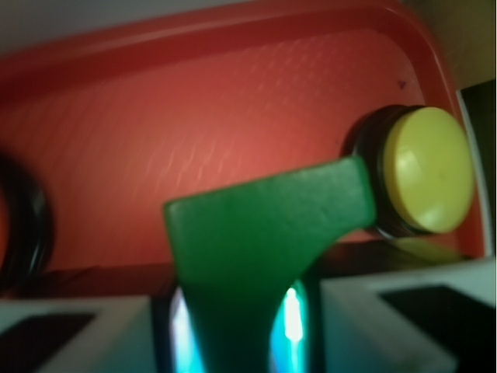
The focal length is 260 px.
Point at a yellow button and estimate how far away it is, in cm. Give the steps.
Location: (427, 155)
Opposite edges: (421, 108), (434, 231)
Size in the image = √((434 - 421)² + (231 - 108)²) = 124 px
True size ≈ 6.5 cm
Depth = focal length · true size / size in the image = 260 · 6.5 / 124 = 13.6 cm
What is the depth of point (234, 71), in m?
0.134
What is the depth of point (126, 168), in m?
0.119
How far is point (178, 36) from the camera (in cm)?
11.3
